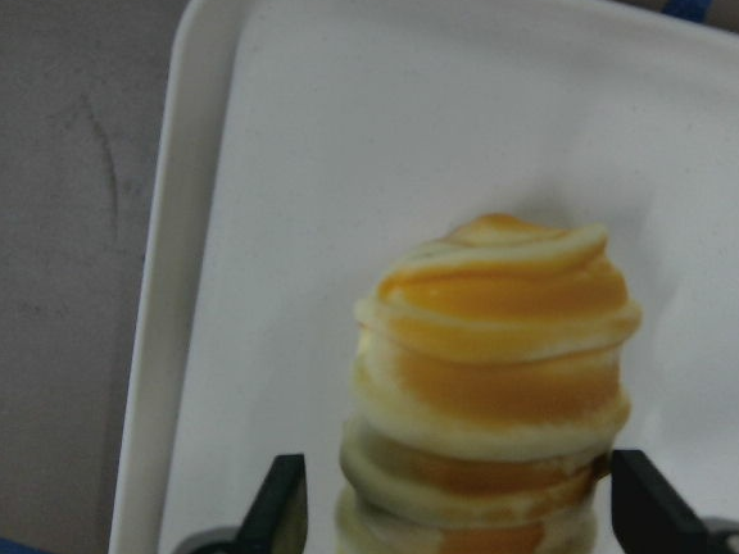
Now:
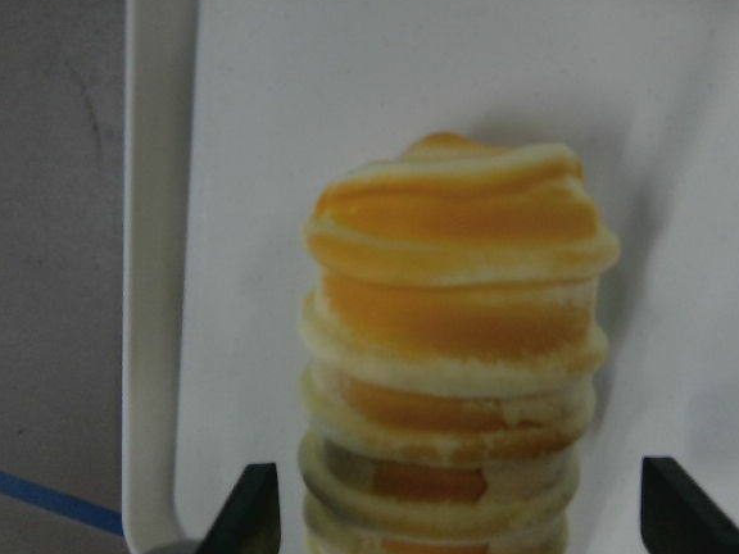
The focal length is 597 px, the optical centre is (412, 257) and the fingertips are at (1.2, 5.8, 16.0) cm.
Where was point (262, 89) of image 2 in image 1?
[291, 155]
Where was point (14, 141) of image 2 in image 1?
[25, 189]
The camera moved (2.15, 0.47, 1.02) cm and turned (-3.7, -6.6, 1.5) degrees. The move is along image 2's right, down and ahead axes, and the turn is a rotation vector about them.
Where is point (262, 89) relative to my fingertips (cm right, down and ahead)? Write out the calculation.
In image 1: (291, 155)
Lens distortion: small
With the camera's turn undone = (291, 155) rotated by (3.7, 6.6, -1.5) degrees = (357, 119)
Shift in x = 357 − 262 = 95 px
Pixels from centre = 357 − 412 = -55 px
Depth = (focal length × move right − pixels from centre × move ahead) / shift = (597 × 2.15 − (-55) × 1.02) / 95 = (1283.55 − (-56.1)) / 95 = 1339.65 / 95 = 14.1 cm
Right of the camera = (x − centre x) × depth / focal length = (262 − 412) × 14.1 / 597 = -3.5 cm
Down from the camera = (y − centre y) × depth / focal length = (89 − 257) × 14.1 / 597 = -4.0 cm
From the fingertips = (right, down, depth) − fingertips = (-3.5, -4.0, 14.1) − (1.2, 5.8, 16.0) = (-4.7, -9.8, -1.9) cm
Would closing now pinch that exact spot? no
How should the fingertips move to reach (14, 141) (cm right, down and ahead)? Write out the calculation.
In image 1: (25, 189)
Lens distortion: small
With the camera's turn undone = (25, 189) rotated by (3.7, 6.6, -1.5) degrees = (111, 164)
Shift in x = 111 − 14 = 97 px
Pixels from centre = 111 − 412 = -301 px
Depth = (focal length × move right − pixels from centre × move ahead) / shift = (597 × 2.15 − (-301) × 1.02) / 97 = (1283.55 − (-307.02)) / 97 = 1590.57 / 97 = 16.4 cm
Right of the camera = (x − centre x) × depth / focal length = (14 − 412) × 16.4 / 597 = -10.9 cm
Down from the camera = (y − centre y) × depth / focal length = (141 − 257) × 16.4 / 597 = -3.2 cm
From the fingertips = (right, down, depth) − fingertips = (-10.9, -3.2, 16.4) − (1.2, 5.8, 16.0) = (-12.1, -9.0, 0.4) cm
Would closing now pinch that exact spot? no
